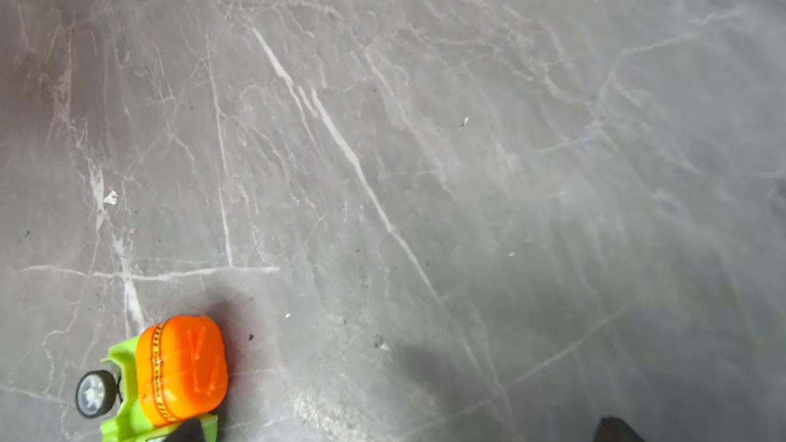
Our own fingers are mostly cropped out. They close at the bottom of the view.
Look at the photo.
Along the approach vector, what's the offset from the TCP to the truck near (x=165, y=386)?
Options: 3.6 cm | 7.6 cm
3.6 cm
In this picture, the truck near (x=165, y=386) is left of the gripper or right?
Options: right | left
left
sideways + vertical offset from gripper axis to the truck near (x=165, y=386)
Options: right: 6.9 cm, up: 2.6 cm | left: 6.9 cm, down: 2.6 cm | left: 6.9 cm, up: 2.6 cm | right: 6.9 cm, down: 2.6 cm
left: 6.9 cm, down: 2.6 cm
